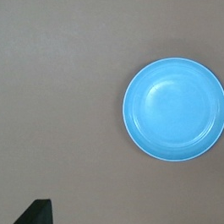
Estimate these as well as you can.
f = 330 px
Estimate depth: the point at (x=84, y=97).
A: 66.4 centimetres
B: 183.6 centimetres
C: 110.4 centimetres
Answer: A
Tell me how far into the scene the blue plate @ (x=175, y=109) sits, measured from the camera.
A: 34.1 centimetres
B: 63.7 centimetres
C: 9.8 centimetres
D: 18.3 centimetres
Answer: B
Give me the range from the camera to the point at (x=67, y=21).
A: 135.9 centimetres
B: 65.3 centimetres
Answer: B
the depth at the point at (x=213, y=17)?
A: 32.4 centimetres
B: 61.2 centimetres
Answer: B
Depth estimate for the point at (x=93, y=140), please.
A: 32.0 centimetres
B: 67.1 centimetres
C: 46.4 centimetres
Answer: B
Is the point at (x=177, y=152) less than 30 centimetres from the camera?
A: No
B: Yes
Answer: A
